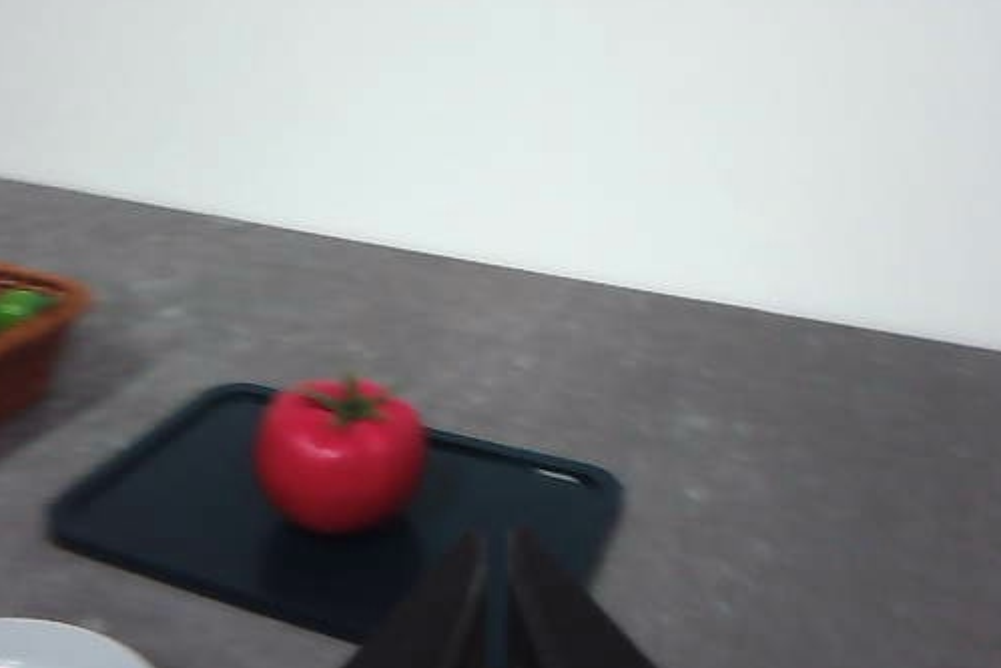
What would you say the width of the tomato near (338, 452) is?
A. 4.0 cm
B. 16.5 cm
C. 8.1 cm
C. 8.1 cm
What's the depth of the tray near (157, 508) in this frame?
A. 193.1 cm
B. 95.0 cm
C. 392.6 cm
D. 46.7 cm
D. 46.7 cm
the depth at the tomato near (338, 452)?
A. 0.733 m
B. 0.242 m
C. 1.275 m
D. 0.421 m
D. 0.421 m
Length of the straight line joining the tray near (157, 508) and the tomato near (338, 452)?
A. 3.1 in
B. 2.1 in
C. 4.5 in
C. 4.5 in
